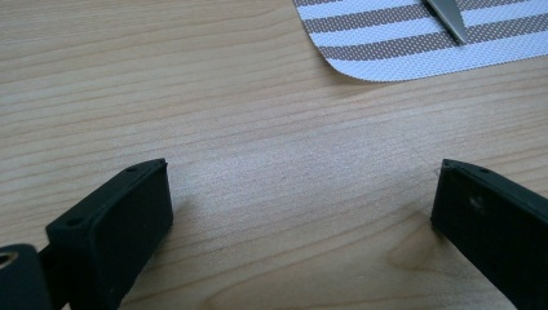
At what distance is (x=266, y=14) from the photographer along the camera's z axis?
0.146m

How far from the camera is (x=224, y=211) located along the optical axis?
0.101 meters

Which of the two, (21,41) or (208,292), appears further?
(21,41)

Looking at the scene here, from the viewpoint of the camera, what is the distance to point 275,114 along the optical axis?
119 mm

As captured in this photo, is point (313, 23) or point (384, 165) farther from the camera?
point (313, 23)

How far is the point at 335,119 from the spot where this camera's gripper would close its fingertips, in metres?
0.028

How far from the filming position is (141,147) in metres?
0.112

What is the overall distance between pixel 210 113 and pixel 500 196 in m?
0.101

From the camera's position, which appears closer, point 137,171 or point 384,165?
point 137,171

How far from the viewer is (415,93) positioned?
124 millimetres

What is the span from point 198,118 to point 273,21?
0.067 metres

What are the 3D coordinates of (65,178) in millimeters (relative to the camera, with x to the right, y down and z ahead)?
(-80, 9, 106)

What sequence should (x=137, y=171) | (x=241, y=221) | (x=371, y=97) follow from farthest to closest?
(x=371, y=97) → (x=241, y=221) → (x=137, y=171)

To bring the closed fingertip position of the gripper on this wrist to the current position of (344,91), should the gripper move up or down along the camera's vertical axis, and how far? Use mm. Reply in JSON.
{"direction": "up", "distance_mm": 36}

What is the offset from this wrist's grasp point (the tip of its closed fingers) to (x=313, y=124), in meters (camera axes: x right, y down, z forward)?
(0.007, -0.020, 0.003)

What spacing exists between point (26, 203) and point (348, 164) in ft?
0.395

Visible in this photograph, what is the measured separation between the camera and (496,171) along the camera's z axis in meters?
0.108

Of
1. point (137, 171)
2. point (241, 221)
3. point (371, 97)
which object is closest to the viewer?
point (137, 171)

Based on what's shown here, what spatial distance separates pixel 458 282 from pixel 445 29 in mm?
120

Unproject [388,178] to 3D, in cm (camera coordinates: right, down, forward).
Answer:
(4.3, 0.9, 10.6)

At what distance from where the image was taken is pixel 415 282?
9.0 centimetres

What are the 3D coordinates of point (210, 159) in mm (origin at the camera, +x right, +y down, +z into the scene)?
(-25, 2, 110)

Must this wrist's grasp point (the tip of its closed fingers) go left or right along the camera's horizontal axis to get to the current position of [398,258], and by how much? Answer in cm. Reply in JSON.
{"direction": "right", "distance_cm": 3.2}

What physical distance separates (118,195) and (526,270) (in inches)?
3.62

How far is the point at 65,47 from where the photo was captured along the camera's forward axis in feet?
0.446

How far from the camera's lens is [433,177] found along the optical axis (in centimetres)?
10.7

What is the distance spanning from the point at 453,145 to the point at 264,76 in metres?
0.084
